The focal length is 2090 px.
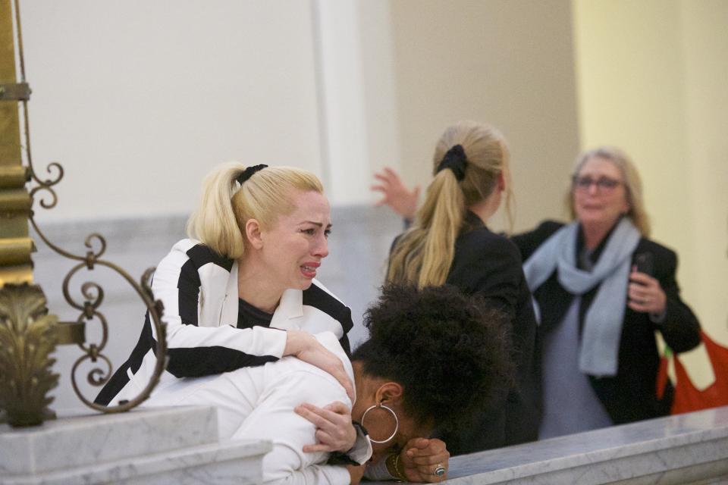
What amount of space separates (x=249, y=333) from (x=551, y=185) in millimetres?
9883

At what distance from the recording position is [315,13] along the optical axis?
1296 centimetres

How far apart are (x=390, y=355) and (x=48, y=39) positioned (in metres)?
6.74

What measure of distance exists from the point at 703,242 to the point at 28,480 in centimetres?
1451

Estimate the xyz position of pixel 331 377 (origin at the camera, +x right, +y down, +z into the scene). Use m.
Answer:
(-0.07, 0.30, 4.58)

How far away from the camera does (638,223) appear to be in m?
10.1

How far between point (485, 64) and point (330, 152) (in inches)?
60.7

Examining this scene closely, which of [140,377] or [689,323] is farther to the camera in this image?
[689,323]

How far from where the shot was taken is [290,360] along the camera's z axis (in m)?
4.62

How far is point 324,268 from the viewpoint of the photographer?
1229cm

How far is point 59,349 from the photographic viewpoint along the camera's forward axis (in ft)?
33.8

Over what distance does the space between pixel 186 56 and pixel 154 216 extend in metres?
1.40

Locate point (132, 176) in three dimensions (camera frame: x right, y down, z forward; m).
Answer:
(-1.28, -0.36, 11.57)

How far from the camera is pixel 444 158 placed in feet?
23.0

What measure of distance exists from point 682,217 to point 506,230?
4.68 metres

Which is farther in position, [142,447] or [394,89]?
[394,89]

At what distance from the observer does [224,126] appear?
40.2 ft

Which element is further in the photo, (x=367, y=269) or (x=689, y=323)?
(x=367, y=269)

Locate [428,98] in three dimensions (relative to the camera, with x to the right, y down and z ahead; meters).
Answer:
(0.41, -0.91, 13.27)

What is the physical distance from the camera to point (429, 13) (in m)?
13.4

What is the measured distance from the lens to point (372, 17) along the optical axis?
1286 cm

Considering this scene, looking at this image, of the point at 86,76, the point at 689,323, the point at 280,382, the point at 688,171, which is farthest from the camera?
the point at 688,171

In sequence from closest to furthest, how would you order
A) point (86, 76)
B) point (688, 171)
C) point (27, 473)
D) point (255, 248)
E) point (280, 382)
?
point (27, 473), point (280, 382), point (255, 248), point (86, 76), point (688, 171)
